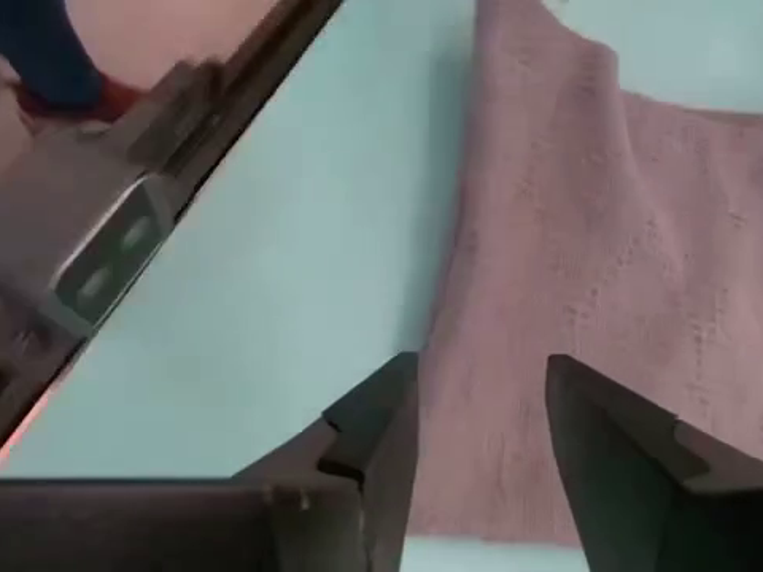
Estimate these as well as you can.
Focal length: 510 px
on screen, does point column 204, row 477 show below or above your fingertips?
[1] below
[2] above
[1] below
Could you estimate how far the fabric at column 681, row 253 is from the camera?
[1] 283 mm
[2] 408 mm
[1] 283 mm
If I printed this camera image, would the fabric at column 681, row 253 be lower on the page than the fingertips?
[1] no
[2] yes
[1] no
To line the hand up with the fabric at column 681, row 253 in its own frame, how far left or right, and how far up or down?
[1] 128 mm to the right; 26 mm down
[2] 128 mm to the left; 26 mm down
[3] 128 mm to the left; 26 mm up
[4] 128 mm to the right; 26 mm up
[1] 128 mm to the right; 26 mm down
